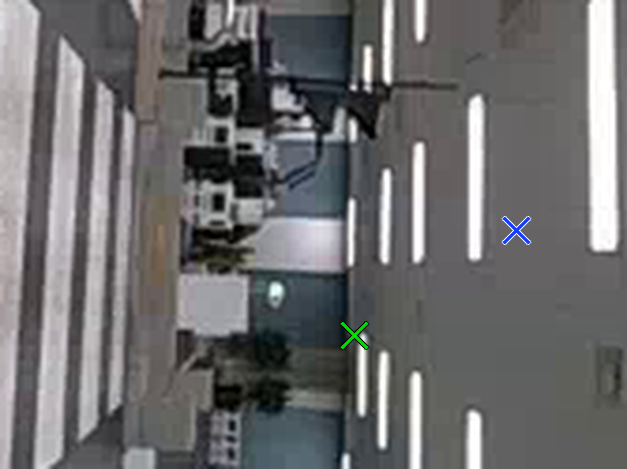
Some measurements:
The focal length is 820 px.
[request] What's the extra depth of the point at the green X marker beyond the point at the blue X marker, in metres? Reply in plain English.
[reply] Just about 8.20 metres.
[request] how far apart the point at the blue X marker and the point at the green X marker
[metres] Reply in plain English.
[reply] Best guess: 8.40 metres.
